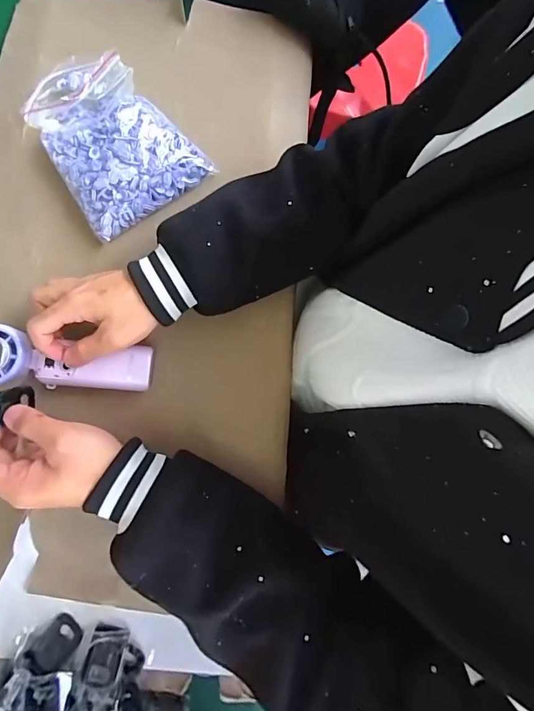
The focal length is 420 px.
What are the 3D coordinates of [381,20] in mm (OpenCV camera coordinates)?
(147, -436, 491)

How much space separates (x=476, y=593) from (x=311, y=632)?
0.157 m

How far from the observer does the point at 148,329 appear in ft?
1.170

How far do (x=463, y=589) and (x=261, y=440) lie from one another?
222 millimetres

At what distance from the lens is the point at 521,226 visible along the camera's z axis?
0.669 feet

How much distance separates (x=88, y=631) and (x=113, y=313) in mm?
271

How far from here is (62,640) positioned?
384 mm

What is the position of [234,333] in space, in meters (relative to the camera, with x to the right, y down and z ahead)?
(-0.038, -0.030, 0.442)

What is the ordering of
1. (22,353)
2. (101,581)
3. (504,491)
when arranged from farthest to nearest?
(101,581) > (22,353) > (504,491)

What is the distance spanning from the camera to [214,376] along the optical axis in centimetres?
43.8

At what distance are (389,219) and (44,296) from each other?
29.7 cm

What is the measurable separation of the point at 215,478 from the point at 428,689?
0.185 m

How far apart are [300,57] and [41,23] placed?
311 mm

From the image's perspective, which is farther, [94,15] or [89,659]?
[94,15]

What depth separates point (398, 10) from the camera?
18.92 inches

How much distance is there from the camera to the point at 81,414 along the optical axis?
15.34 inches

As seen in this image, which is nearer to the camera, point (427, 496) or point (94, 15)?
point (427, 496)

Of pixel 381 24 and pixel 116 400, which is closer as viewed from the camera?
pixel 116 400

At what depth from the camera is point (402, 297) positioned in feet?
0.871

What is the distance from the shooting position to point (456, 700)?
0.262m

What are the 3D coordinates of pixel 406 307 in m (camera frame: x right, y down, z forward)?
(0.083, -0.033, 0.264)

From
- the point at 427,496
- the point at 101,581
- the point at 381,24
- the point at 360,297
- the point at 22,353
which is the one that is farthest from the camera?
the point at 381,24

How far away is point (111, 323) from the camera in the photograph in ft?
1.117
